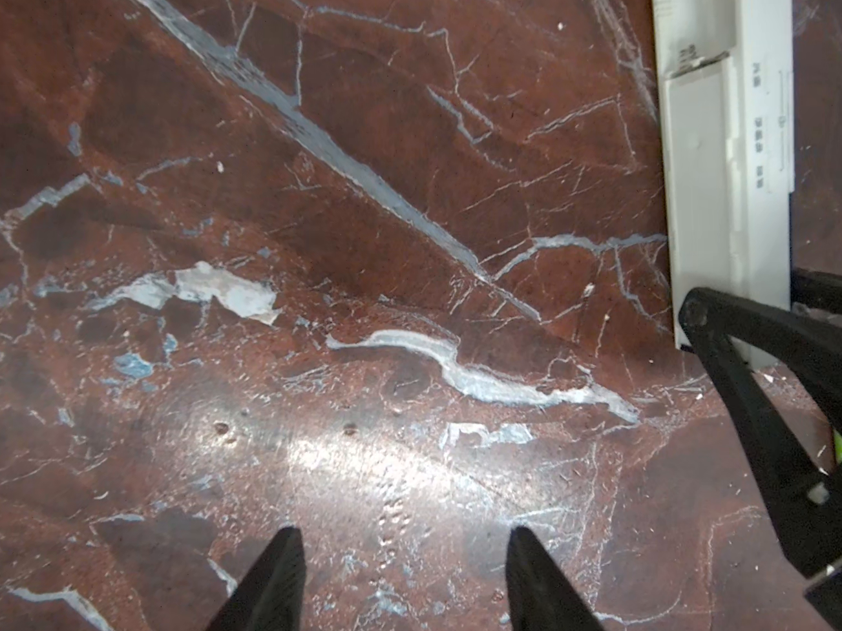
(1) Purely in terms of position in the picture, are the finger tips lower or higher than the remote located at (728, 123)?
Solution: In the picture, the finger tips appear lower than the remote located at (728, 123).
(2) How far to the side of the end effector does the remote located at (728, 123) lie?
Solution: It comes to 9.9 centimeters to the right.
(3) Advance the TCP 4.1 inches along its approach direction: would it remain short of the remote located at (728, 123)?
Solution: no
